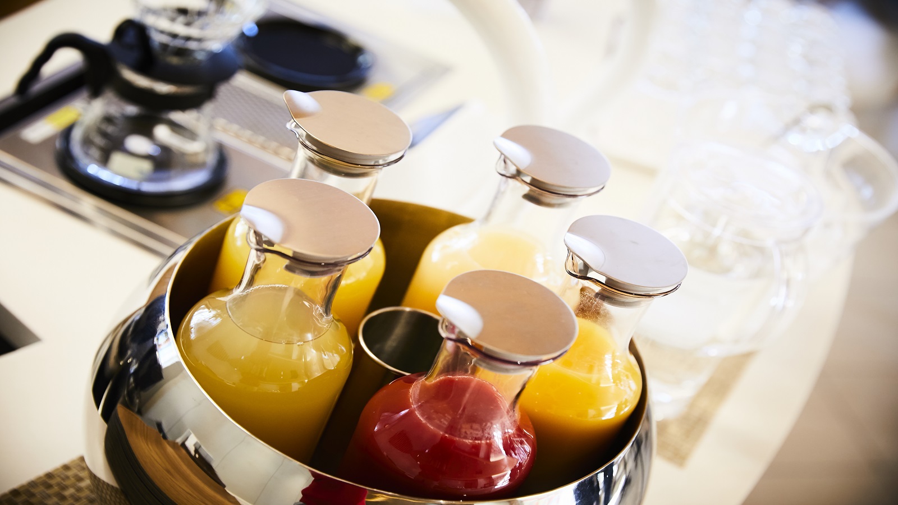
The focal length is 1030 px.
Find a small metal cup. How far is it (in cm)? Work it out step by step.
Position in the image: (376, 369)
Opposite edges: (312, 464), (420, 310)
Span in pixels = sqrt((420 - 312)^2 + (464 - 310)^2) = 188 px
Physical span: about 12.8 cm
Distance = focal length * physical span / span in pixels = 1030 * 12.8 / 188 = 70.1 cm
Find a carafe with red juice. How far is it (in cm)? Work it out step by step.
Position in the image: (464, 394)
Opposite edges: (398, 491), (540, 285)
Span in pixels = sqrt((540 - 398)^2 + (491 - 285)^2) = 250 px
Physical span: about 14.2 cm
Distance = focal length * physical span / span in pixels = 1030 * 14.2 / 250 = 58.5 cm
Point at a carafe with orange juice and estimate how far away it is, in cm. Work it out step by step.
Position in the image: (282, 319)
Opposite edges: (255, 435), (314, 182)
Span in pixels = sqrt((314 - 255)^2 + (435 - 182)^2) = 260 px
Physical span: about 15.0 cm
Distance = focal length * physical span / span in pixels = 1030 * 15.0 / 260 = 59.4 cm
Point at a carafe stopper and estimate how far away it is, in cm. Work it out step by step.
Position in the image: (508, 315)
Opposite edges: (440, 294), (573, 340)
Span in pixels = sqrt((573 - 440)^2 + (340 - 294)^2) = 141 px
Physical span: about 7.5 cm
Distance = focal length * physical span / span in pixels = 1030 * 7.5 / 141 = 54.8 cm
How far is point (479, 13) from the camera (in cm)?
88.7
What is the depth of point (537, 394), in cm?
65.7
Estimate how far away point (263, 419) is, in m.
0.606
